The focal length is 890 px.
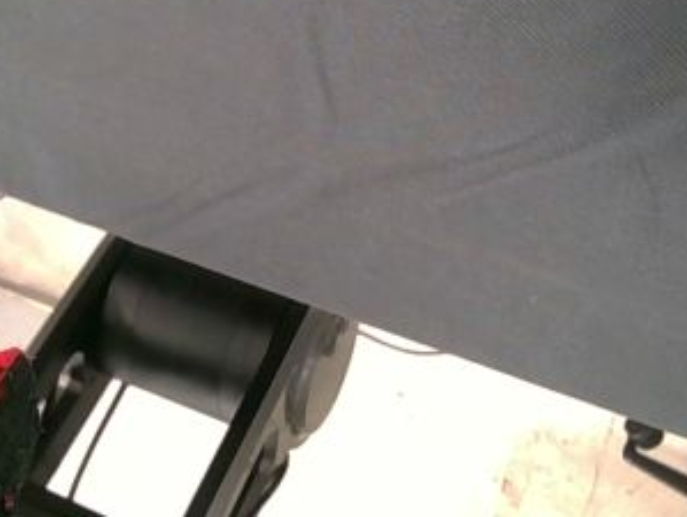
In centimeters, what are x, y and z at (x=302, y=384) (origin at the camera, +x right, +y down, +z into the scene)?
(-2.8, 8.4, 60.8)

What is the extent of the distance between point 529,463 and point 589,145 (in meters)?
1.82

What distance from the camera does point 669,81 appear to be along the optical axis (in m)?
0.18

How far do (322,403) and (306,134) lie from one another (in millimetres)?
459

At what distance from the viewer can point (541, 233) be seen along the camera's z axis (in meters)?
0.22

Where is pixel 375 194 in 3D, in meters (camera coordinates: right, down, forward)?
(0.008, -0.017, 0.237)

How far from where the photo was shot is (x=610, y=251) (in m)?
0.22

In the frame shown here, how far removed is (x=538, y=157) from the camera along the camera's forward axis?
20.6 cm

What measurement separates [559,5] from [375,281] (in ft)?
0.36

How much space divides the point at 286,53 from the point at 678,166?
3.71 inches

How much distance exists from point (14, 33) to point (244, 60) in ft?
0.25

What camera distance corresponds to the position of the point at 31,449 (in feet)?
0.32

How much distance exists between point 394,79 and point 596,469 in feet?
5.85

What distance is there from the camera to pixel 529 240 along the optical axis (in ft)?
0.74

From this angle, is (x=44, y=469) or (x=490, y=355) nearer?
(x=490, y=355)

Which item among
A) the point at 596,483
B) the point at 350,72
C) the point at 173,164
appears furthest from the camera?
the point at 596,483

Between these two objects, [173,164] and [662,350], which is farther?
[173,164]

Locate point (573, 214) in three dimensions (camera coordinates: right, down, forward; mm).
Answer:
(55, -11, 215)

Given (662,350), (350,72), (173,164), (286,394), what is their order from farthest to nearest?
(286,394) → (173,164) → (662,350) → (350,72)

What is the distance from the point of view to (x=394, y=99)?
0.21 meters

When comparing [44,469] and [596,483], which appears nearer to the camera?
[44,469]

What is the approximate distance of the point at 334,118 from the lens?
0.22 meters

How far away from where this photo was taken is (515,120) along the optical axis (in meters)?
0.20
